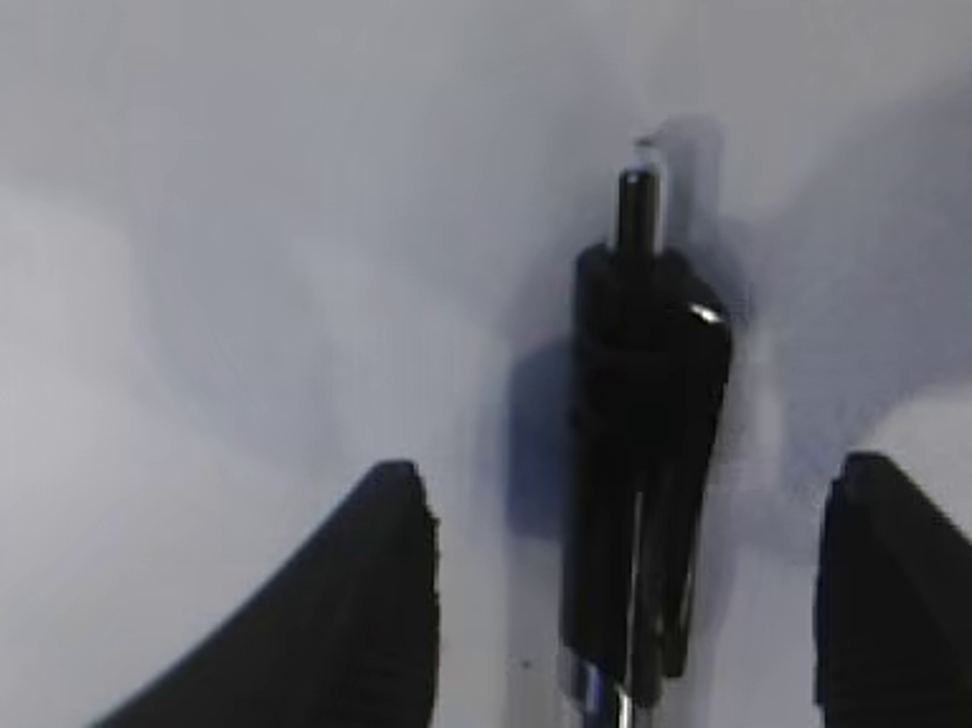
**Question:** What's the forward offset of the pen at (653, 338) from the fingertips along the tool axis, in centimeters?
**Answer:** 0.6 cm.

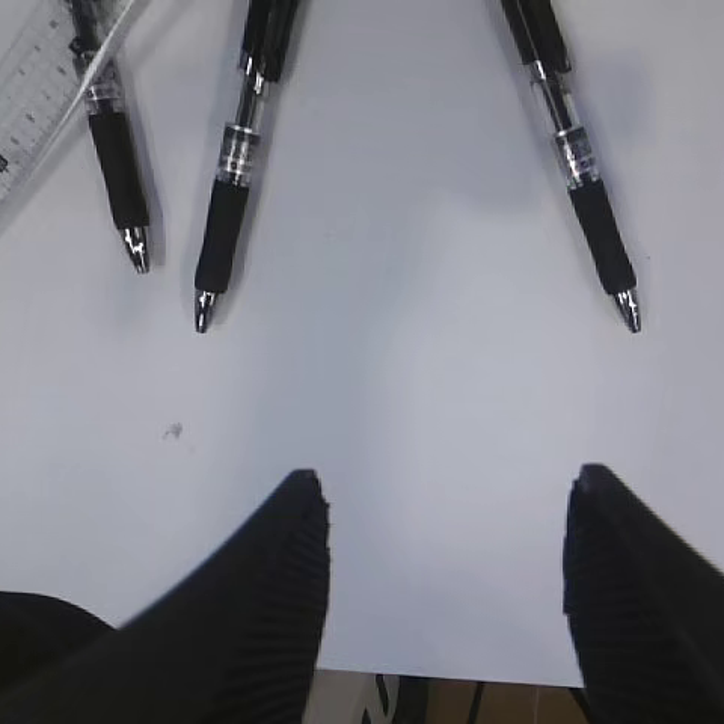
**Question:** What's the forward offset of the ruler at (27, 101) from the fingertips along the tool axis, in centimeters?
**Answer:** 16.4 cm.

